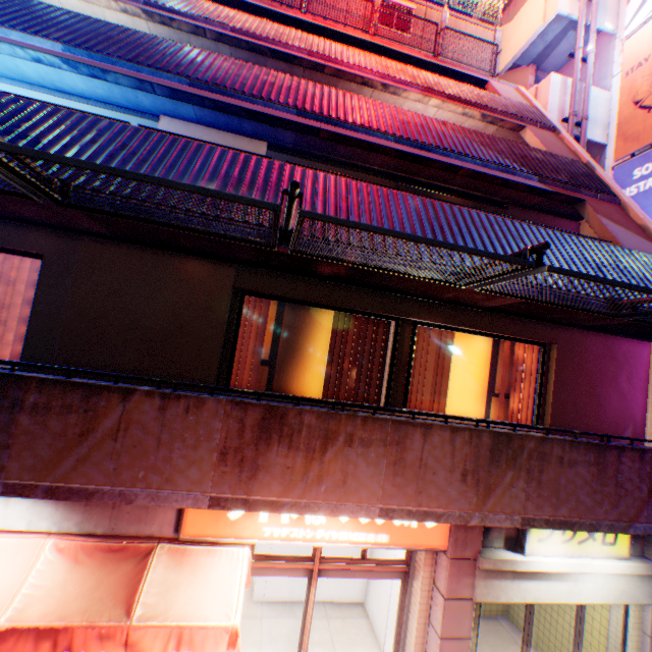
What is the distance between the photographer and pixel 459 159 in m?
6.88

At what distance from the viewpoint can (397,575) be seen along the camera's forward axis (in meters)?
5.64

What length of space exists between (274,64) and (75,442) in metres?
10.0

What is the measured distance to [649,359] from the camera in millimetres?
6484

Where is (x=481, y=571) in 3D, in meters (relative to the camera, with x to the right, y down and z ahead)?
(2.44, 3.85, 5.12)

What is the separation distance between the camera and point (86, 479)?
134 inches

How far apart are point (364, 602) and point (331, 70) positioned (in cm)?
1370

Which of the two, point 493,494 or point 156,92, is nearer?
point 493,494

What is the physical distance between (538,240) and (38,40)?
907 centimetres

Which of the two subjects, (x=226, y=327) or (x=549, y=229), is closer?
(x=226, y=327)

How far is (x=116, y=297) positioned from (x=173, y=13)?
7.88 meters

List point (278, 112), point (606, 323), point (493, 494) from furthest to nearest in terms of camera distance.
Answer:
point (278, 112)
point (606, 323)
point (493, 494)

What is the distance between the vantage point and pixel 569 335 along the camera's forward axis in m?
6.17

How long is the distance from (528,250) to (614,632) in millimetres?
7635

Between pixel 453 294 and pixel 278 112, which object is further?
pixel 278 112

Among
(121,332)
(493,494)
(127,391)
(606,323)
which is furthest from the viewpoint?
(606,323)

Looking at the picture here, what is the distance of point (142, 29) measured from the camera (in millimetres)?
8391

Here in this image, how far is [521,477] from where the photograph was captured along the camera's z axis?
434 cm

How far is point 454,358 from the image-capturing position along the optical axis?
252 inches

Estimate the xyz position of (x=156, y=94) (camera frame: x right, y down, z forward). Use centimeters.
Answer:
(-308, -420, 591)

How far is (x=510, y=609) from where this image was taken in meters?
8.41

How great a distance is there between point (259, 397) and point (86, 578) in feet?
10.4

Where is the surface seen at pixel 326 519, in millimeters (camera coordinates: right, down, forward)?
(8, 2866, 4840)
